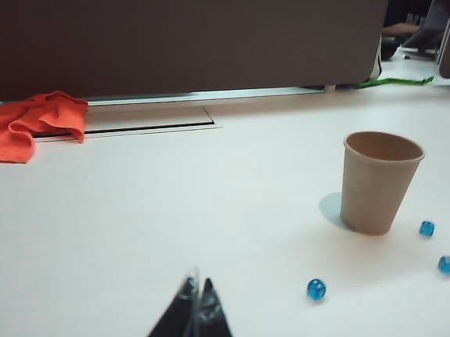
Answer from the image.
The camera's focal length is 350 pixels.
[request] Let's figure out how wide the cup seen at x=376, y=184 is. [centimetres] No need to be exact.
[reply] Approximately 6 cm.
